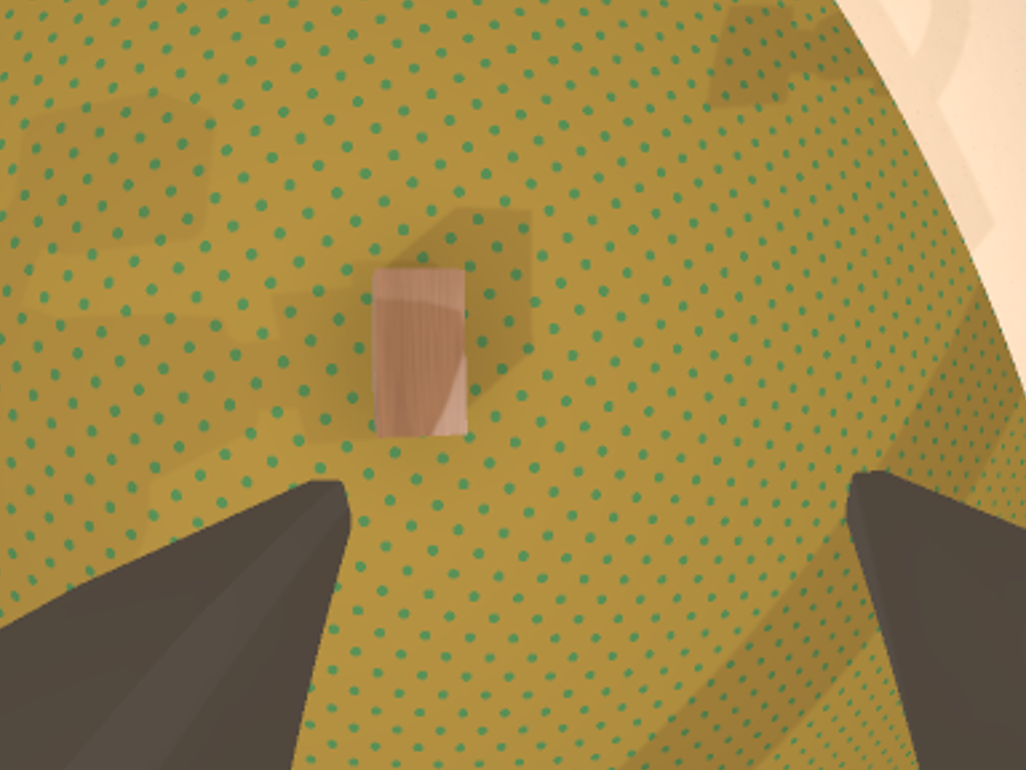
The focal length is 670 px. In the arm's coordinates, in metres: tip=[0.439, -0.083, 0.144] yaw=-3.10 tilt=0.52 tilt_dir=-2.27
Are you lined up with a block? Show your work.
Block: pixel (418, 354)
Where the gripper would land: (448, 406)
Gap right in the picture ≈ -0.009 m
Gap up in the picture ≈ 0.016 m
Picture right, in the arm's axes = (cos(yaw), sin(yaw)) = (cos(-3.10), sin(-3.10)) = (-0.999, -0.042)
Picture up, in the arm's axes = (-sin(yaw), cos(yaw)) = (0.042, -0.999)
Move = gap right · picture right + gap up · picture up = -0.009 · (-0.999, -0.042) + 0.016 · (0.042, -0.999) = (0.010, -0.016) m
New position = tip + move = (0.439, -0.083) + (0.010, -0.016) = (0.449, -0.099) m
Length of the move = √(0.010² + (-0.016)²) = 0.019 m
Lined up (within 0.02 m)? 0.019 < 0.02, so yes
